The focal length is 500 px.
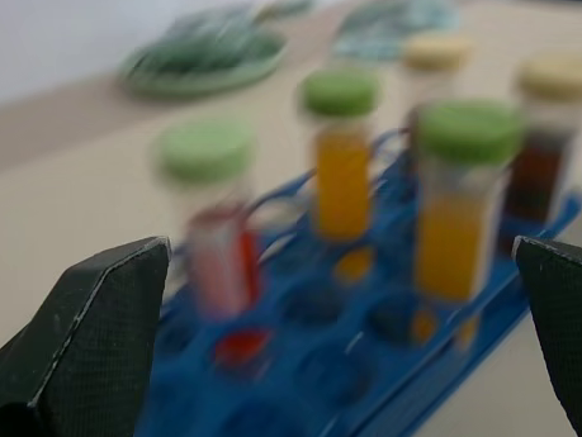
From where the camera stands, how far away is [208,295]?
0.679ft

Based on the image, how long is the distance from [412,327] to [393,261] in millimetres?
39

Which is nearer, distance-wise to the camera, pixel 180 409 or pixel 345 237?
pixel 180 409

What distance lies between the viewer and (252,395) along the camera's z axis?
6.85 inches

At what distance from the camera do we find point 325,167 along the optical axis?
227 millimetres

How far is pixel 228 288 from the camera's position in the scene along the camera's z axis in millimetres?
203

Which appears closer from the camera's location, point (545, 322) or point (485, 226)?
point (545, 322)

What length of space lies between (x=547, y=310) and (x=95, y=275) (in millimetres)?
77

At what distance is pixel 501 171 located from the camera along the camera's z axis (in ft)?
0.567

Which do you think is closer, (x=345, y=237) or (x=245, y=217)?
(x=245, y=217)

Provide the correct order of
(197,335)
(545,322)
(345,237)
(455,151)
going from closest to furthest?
(545,322)
(455,151)
(197,335)
(345,237)

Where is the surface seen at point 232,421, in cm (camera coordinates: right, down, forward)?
(-2.0, 6.8, 16.8)

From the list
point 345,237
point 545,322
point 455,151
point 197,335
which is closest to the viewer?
point 545,322

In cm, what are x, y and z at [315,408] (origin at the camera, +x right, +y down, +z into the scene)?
(0.8, 6.3, 16.7)

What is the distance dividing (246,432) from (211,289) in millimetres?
60

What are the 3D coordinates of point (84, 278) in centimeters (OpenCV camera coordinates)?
(-3.0, 0.9, 7.4)

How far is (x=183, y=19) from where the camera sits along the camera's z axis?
0.661m

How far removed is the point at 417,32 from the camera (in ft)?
2.016

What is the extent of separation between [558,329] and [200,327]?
14.6cm

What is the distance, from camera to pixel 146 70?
0.563m

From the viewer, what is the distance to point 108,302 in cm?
7.4

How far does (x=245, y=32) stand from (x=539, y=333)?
0.539 m

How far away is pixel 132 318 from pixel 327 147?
0.499 feet
